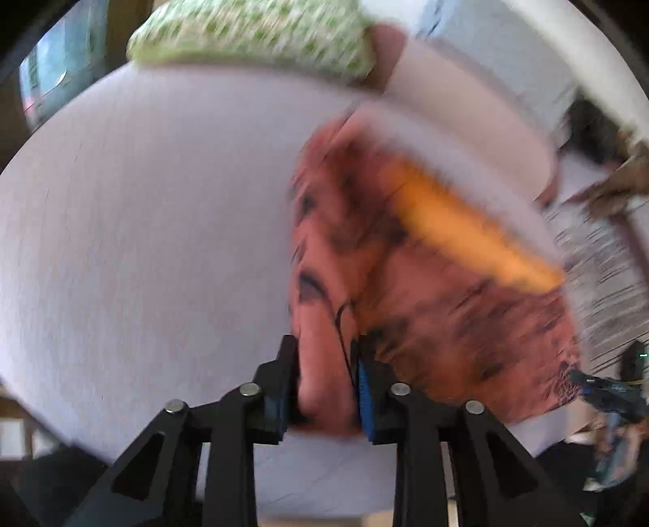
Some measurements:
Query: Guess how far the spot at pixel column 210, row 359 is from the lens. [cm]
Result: The camera is 15.1 centimetres from the spot at pixel column 210, row 359.
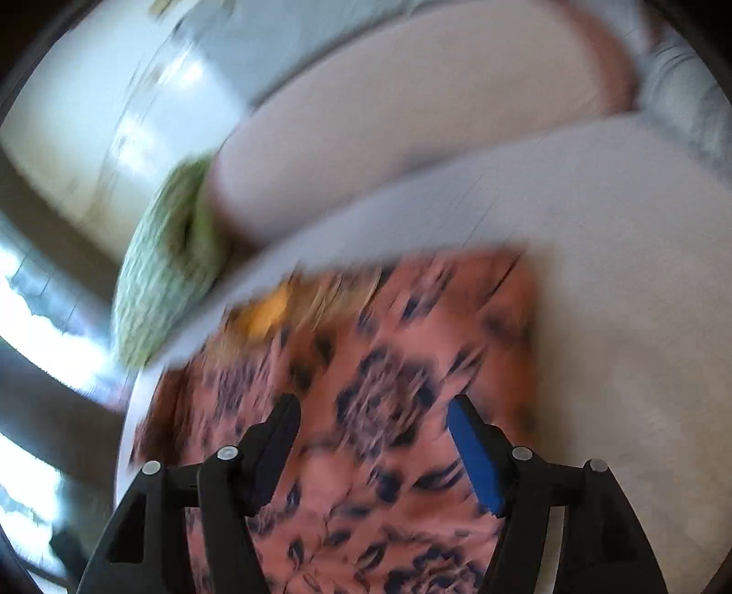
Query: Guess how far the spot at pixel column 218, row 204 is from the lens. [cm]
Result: The camera is 44.7 centimetres from the spot at pixel column 218, row 204.
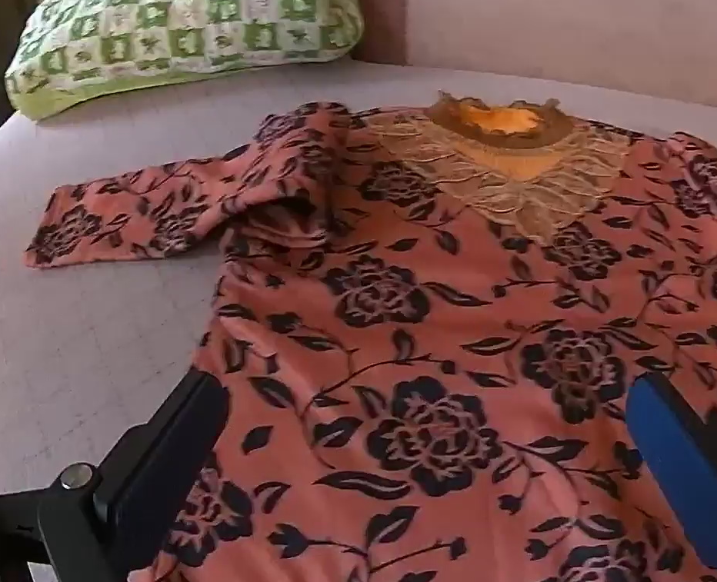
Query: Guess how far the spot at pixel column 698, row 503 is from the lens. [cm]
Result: The camera is 6.7 centimetres from the spot at pixel column 698, row 503.
